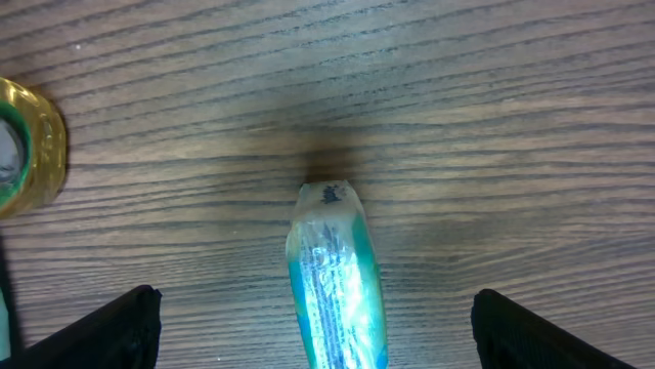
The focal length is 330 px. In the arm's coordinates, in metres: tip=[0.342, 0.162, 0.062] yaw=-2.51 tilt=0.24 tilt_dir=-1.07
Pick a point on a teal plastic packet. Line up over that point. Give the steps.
Teal plastic packet: pixel (331, 255)
Going straight down, the gripper lands at: (322, 284)
Gap right in the picture ≈ 0.003 m
Gap up in the picture ≈ 0.009 m
Picture right, in the arm's axes = (cos(yaw), sin(yaw)) = (cos(-2.51), sin(-2.51)) = (-0.807, -0.590)
Picture up, in the arm's axes = (-sin(yaw), cos(yaw)) = (0.590, -0.807)
Move = gap right × picture right + gap up × picture up = 0.003 × (-0.807, -0.590) + 0.009 × (0.590, -0.807) = (0.003, -0.009) m
New position = tip + move = (0.342, 0.162) + (0.003, -0.009) = (0.345, 0.153) m
Distance to move = √(0.003² + (-0.009)²) = 0.009 m
Lined up already (within 0.02 m)? 0.009 < 0.02, so yes
